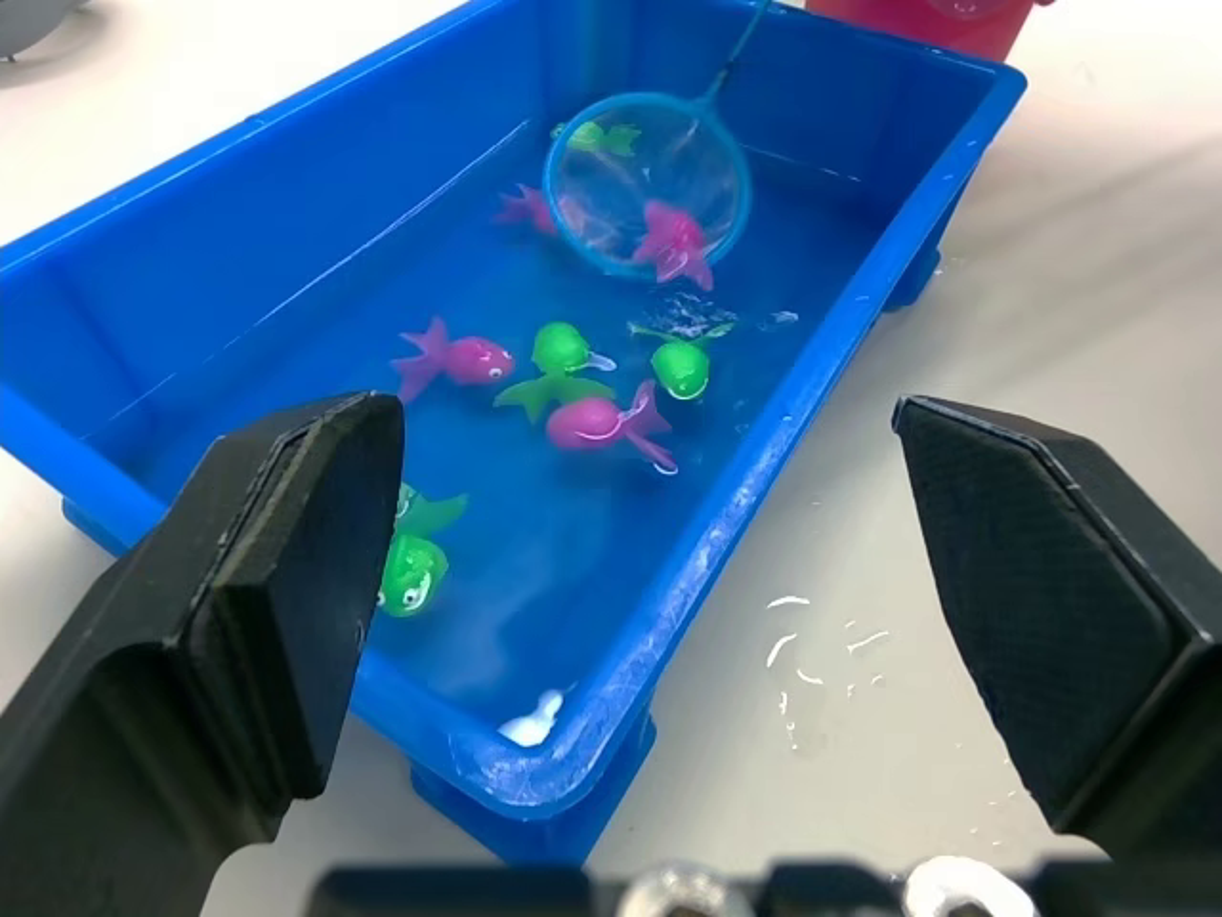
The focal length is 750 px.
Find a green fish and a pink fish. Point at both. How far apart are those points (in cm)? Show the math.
Green fish: at (680, 362), depth ≈ 23.3 cm
Pink fish: at (472, 362), depth ≈ 23.8 cm
Gap in the image plane ≈ 6.5 cm
Depth gap = 23.8 - 23.3 = 0.5 cm
Distance = √(gap in the image plane² + depth gap²) = √(6.5² + 0.5²) = 6.5 cm
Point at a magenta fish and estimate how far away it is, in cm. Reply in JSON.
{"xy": [673, 247], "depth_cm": 26.7}
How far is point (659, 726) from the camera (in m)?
0.193
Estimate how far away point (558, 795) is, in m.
0.114
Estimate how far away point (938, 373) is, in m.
0.278
